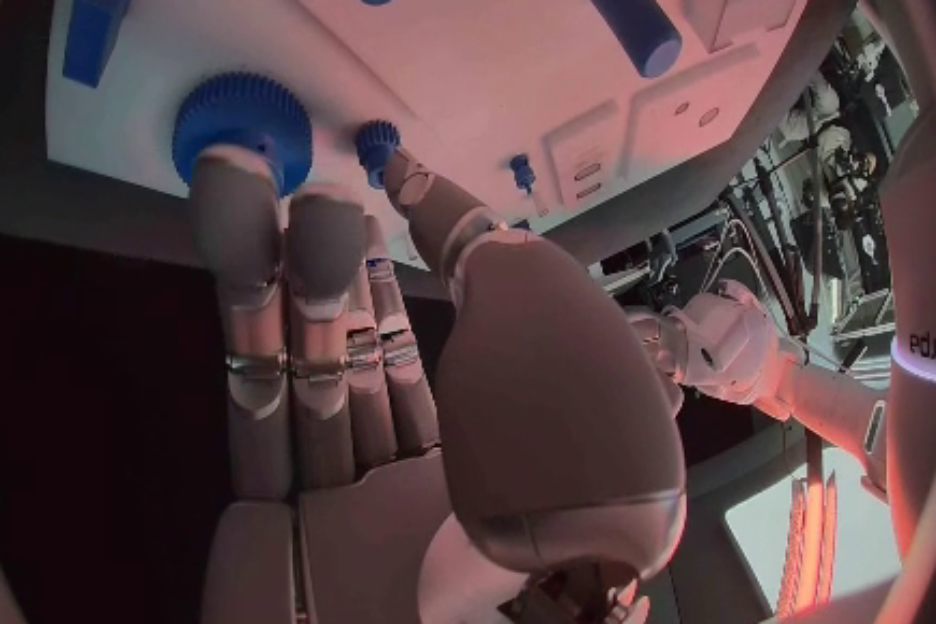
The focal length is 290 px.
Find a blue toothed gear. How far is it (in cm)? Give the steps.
Location: (377, 140)
Edge pixels: (365, 170), (385, 120)
Span in pixels = sqrt((385 - 365)^2 + (170 - 120)^2) = 54 px
Physical span: about 2.2 cm
Depth = focal length * physical span / span in pixels = 290 * 2.2 / 54 = 11.8 cm
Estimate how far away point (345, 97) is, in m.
0.109
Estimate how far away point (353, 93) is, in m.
0.109
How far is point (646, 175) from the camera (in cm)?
26.5
